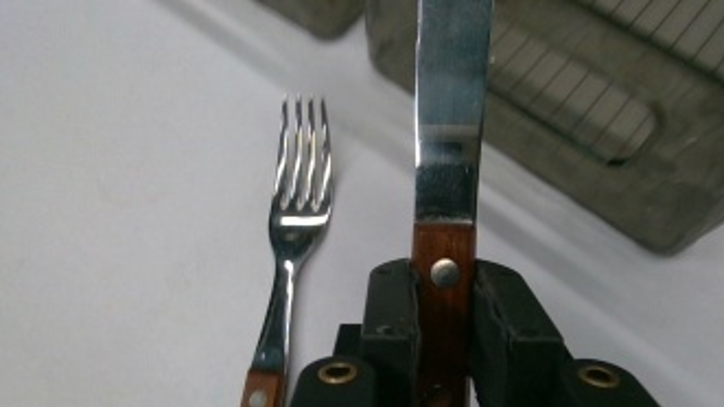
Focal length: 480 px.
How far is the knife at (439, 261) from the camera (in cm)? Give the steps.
Actual span ≈ 1.2 cm
Edges: (411, 260), (472, 264)
Apparent span = √((472 - 411)² + (264 - 260)²) = 61 px
Depth = focal length × actual span / apparent span = 480 × 1.2 / 61 = 9.4 cm
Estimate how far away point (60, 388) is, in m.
0.169
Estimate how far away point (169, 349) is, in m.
0.172
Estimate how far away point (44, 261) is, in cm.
18.8
